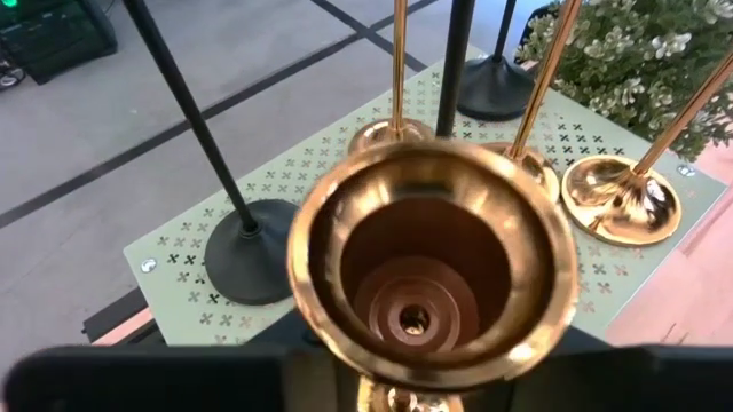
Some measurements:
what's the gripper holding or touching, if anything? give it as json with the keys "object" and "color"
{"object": "candle holder", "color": "gold"}
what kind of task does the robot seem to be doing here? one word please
grasping
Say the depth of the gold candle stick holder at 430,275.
It's roughly 0.08 m from the lens.
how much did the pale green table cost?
i can't tell what the table cost from a photo.
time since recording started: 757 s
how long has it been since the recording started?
it's been 757 s since the recording started.
